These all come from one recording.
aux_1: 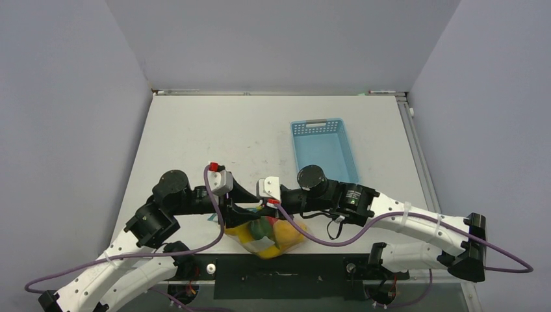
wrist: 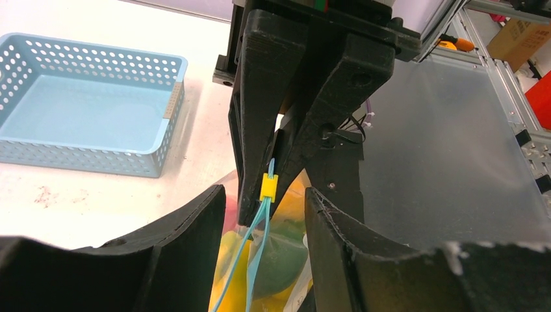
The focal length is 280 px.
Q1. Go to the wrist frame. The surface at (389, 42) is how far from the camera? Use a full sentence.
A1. The depth of the surface at (389, 42) is 11cm.

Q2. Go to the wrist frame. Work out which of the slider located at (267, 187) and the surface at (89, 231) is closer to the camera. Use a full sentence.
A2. Between the slider located at (267, 187) and the surface at (89, 231), the lens is nearest to the slider located at (267, 187).

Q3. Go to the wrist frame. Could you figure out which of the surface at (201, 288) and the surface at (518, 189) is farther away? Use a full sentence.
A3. Checking the surface at (201, 288) against the surface at (518, 189), the farther from the camera turns out to be the surface at (518, 189).

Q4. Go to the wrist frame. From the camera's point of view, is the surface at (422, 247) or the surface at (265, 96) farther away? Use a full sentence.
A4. Of the surface at (265, 96) and the surface at (422, 247), the one farther from the camera is the surface at (422, 247).

